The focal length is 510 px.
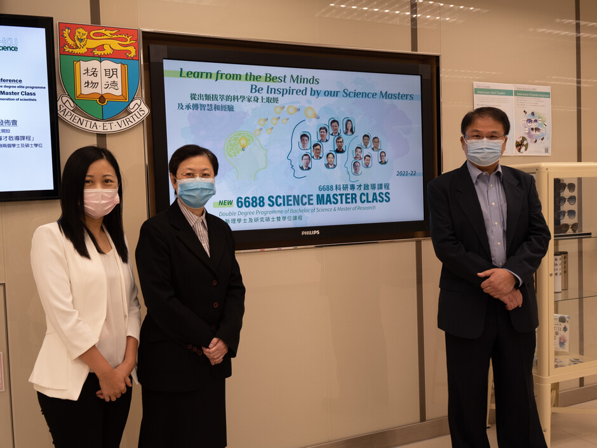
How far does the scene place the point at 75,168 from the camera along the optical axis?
1.79m

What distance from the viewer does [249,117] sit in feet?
8.68

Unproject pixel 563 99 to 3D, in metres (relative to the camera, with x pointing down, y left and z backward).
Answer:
(-0.85, -1.81, -3.45)

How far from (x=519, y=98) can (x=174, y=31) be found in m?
2.21

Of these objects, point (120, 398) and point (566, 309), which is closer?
point (120, 398)

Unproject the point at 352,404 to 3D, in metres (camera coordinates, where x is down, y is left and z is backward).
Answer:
(1.05, -0.31, -2.93)

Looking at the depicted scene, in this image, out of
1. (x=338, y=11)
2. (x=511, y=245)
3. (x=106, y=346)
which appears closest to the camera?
(x=106, y=346)

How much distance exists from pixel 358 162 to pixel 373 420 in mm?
1518

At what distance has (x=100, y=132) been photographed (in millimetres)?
2352

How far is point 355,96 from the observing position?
2.87 m

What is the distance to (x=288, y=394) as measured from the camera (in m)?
2.78

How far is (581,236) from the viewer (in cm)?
304

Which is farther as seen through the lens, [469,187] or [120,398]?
[469,187]

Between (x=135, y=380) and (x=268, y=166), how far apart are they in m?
1.27

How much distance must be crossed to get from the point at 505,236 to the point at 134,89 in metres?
1.86

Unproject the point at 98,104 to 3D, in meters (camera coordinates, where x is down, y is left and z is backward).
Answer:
(-0.55, 0.93, -2.34)

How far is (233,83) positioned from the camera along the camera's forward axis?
260cm

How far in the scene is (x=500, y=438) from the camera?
2.39 meters

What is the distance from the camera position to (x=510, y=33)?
10.8 ft

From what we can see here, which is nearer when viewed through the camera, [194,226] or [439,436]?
[194,226]

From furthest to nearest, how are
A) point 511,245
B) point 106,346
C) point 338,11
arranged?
point 338,11 > point 511,245 > point 106,346

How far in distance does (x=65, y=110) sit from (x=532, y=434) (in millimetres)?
2598

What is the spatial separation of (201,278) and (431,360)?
5.92 feet
